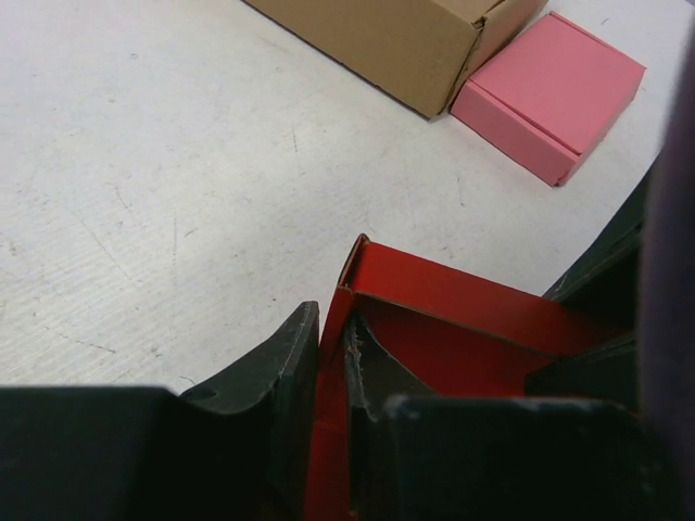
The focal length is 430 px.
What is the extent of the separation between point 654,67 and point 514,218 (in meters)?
0.233

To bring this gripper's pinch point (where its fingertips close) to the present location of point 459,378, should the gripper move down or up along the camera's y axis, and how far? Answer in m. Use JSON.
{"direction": "down", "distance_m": 0.023}

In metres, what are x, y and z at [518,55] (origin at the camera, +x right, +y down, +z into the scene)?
(0.112, -0.136, 0.274)

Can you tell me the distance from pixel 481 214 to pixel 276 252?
11.8 centimetres

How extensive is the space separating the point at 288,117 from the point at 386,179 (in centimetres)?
7.0

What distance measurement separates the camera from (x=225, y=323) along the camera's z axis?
0.188 m

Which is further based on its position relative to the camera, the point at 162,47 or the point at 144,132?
the point at 162,47

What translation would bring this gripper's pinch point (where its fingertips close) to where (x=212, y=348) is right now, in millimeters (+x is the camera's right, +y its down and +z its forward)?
(-52, 19, 32)

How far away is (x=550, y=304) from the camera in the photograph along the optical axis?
0.132 metres

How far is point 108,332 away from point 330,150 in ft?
0.486

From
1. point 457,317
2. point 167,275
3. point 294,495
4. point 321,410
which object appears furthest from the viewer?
point 167,275

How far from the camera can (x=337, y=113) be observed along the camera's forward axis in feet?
0.856

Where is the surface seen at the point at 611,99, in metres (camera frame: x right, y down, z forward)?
(0.171, -0.106, 0.270)

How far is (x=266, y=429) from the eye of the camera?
6.3cm

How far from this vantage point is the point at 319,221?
22.2 centimetres

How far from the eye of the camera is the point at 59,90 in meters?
0.233

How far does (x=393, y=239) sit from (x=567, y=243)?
104mm

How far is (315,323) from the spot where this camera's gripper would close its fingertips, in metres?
0.017

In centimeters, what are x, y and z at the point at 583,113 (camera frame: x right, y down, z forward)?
(14.5, -9.3, 25.8)

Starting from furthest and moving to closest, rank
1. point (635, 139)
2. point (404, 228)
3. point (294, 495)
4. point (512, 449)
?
point (635, 139) > point (404, 228) > point (294, 495) > point (512, 449)

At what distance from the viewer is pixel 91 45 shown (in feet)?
0.831

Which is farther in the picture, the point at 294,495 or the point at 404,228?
the point at 404,228

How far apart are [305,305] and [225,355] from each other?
5.9 centimetres

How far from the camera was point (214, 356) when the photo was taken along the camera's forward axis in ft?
0.592

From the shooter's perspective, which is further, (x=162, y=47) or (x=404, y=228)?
(x=162, y=47)

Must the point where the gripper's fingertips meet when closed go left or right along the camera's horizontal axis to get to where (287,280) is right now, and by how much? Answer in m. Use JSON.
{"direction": "left", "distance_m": 0.022}

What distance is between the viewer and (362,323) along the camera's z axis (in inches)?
4.74
